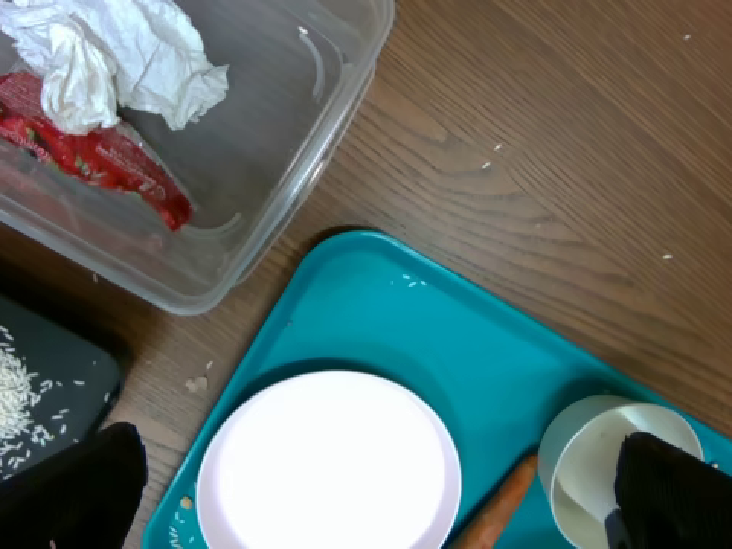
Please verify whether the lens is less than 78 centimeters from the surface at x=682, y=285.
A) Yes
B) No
A
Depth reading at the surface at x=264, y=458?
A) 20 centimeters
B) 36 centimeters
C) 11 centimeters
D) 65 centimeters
B
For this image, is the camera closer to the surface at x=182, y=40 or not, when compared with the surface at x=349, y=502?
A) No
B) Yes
B
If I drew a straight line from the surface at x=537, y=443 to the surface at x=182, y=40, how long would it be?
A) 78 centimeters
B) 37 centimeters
B
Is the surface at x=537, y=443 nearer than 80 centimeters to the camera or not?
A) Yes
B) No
A
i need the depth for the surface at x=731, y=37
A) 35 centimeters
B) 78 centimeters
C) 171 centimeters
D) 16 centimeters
A
